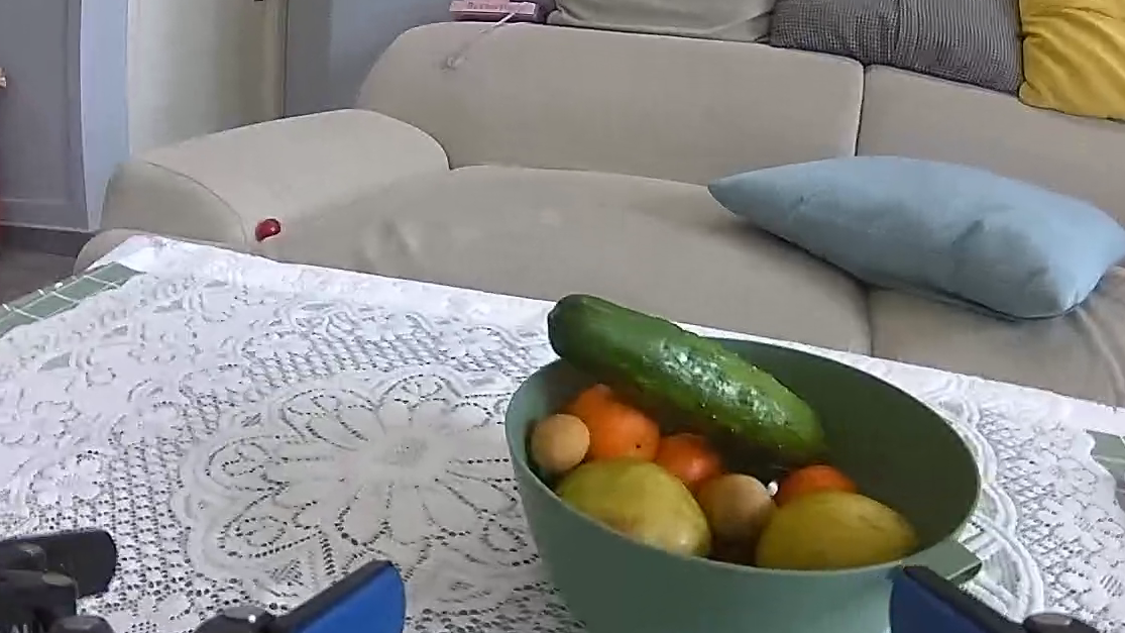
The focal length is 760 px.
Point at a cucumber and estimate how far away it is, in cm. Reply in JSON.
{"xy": [630, 350], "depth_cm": 31.8}
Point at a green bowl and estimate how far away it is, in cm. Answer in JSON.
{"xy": [697, 619], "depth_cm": 24.3}
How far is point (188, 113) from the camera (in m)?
2.332
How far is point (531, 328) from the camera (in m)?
0.609
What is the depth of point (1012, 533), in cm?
39.8
